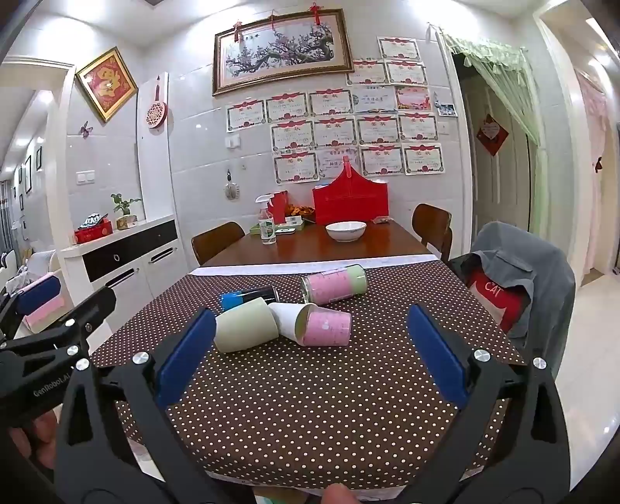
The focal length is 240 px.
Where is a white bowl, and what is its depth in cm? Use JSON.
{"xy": [343, 232], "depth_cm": 92.2}
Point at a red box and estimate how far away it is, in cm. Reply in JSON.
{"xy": [352, 198], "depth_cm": 127.7}
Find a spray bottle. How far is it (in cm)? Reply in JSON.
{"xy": [266, 217], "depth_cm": 105.2}
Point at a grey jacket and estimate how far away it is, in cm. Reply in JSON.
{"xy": [513, 256], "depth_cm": 54.2}
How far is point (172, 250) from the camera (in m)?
1.574
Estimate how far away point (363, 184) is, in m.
1.245
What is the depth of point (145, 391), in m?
0.048
